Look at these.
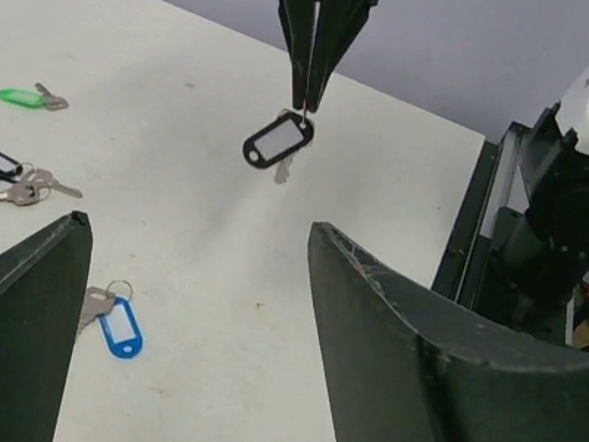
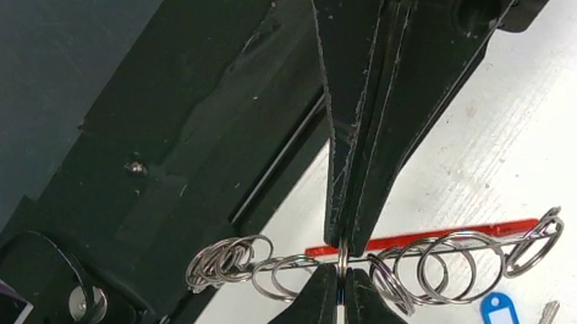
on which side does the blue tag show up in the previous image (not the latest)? left
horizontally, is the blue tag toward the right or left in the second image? right
